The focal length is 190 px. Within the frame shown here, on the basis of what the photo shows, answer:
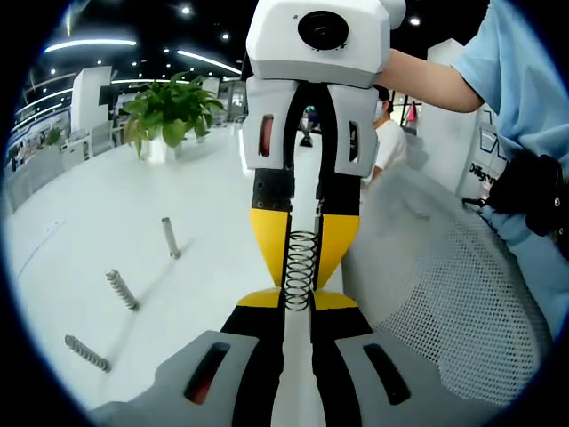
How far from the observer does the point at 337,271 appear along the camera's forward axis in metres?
0.24

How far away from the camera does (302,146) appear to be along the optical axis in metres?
0.93

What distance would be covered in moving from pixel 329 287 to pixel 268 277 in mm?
76

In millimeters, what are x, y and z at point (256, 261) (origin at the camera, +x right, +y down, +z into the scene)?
(-46, 70, 238)

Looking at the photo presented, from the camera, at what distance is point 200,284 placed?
0.617 ft

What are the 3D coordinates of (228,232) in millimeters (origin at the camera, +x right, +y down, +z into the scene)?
(-97, 38, 280)

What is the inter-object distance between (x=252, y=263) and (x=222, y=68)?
254.44 inches

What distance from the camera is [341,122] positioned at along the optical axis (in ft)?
0.33

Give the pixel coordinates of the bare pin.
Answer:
[171,237]

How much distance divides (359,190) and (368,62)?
0.239 feet

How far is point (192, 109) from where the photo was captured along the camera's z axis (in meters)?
0.47

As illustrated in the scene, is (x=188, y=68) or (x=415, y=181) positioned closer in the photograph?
(x=415, y=181)

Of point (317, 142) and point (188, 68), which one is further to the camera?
point (188, 68)

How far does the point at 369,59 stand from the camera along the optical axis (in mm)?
68

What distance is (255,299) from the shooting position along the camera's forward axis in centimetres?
9.0

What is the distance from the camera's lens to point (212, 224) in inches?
11.42

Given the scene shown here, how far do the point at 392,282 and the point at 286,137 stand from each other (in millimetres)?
195

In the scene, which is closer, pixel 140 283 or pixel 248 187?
pixel 140 283
